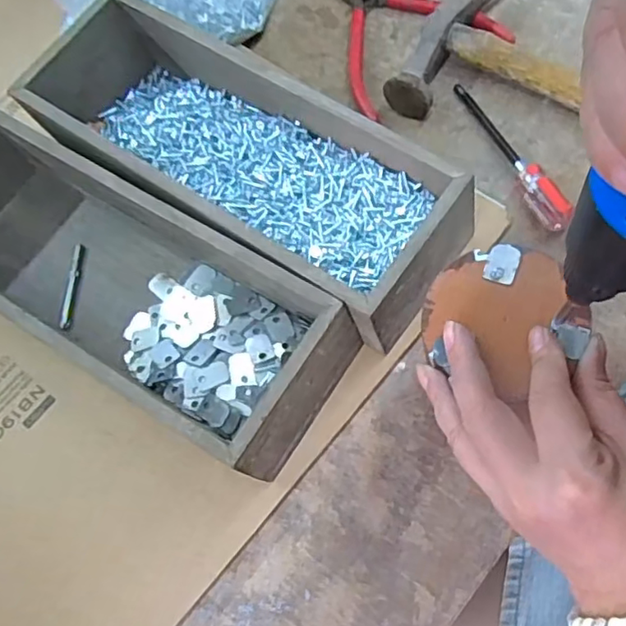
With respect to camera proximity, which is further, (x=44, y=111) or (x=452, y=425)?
(x=44, y=111)

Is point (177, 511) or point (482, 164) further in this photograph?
point (482, 164)

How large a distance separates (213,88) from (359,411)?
0.809 feet

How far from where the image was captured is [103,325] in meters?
0.412

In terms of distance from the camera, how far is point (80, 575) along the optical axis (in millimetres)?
357

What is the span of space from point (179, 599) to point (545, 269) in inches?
10.58

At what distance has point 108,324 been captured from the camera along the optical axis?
41.2 cm

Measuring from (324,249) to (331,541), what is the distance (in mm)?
171

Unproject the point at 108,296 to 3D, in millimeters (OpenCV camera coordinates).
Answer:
(-128, -7, 422)

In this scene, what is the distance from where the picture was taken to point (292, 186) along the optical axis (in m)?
0.394

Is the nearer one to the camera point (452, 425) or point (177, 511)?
point (452, 425)

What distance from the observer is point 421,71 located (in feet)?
1.383

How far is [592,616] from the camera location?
21.8 cm

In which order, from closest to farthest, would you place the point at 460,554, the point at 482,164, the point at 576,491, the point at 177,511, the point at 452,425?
the point at 576,491, the point at 452,425, the point at 460,554, the point at 177,511, the point at 482,164

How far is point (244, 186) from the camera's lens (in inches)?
16.03

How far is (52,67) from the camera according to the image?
0.443m

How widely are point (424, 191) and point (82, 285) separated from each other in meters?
0.233

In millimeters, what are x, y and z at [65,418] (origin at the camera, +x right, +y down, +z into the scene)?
(-149, 69, 400)

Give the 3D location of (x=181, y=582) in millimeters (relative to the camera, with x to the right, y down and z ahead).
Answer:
(-72, 155, 341)

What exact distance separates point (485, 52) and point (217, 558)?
14.74 inches

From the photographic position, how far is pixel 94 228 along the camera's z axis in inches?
17.54

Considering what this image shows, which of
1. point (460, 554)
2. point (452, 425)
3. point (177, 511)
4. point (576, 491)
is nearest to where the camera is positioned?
point (576, 491)

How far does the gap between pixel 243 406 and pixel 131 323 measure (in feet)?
0.343
